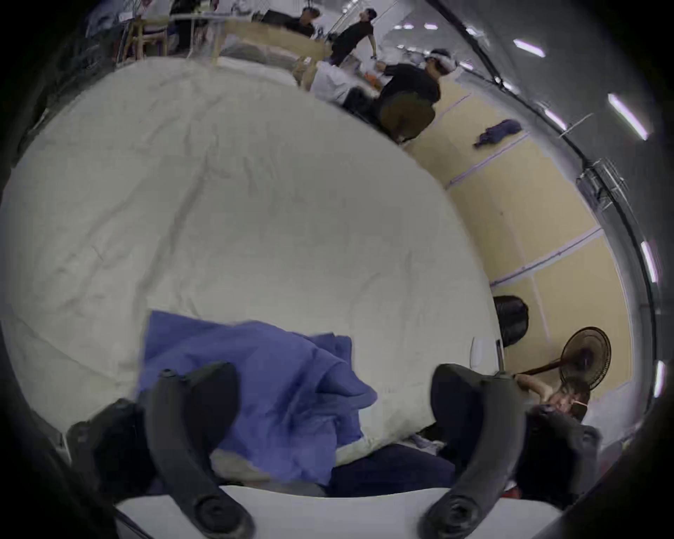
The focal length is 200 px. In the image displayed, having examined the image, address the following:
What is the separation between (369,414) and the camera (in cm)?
27.0

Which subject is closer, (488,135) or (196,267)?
(196,267)

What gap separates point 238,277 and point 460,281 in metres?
0.722

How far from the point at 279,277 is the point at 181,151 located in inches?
12.06

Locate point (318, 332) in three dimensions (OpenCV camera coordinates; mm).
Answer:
(-28, 91, 285)

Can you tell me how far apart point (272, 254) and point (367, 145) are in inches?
25.70

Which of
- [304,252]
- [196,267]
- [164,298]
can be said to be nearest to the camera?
[164,298]

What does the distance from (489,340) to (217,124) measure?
3.867 ft

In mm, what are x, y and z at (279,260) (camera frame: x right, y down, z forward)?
(-87, -16, 294)

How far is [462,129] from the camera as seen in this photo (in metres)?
1.458

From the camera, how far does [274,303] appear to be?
0.265 meters

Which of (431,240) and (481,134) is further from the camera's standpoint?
(481,134)

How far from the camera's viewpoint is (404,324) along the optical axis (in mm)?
396

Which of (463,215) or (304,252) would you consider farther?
(463,215)

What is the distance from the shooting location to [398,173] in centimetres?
73.0

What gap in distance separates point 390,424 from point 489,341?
68.1cm

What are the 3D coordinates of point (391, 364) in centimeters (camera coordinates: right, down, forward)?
(10.0, 17.4, 33.5)

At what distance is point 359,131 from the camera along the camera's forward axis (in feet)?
2.376

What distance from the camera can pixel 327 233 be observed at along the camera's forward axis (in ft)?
1.210

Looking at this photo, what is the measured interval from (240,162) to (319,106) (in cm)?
57.0

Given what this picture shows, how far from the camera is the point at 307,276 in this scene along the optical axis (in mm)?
312

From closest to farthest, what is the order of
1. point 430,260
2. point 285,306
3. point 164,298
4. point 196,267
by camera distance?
point 164,298, point 196,267, point 285,306, point 430,260

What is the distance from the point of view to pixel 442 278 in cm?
57.2
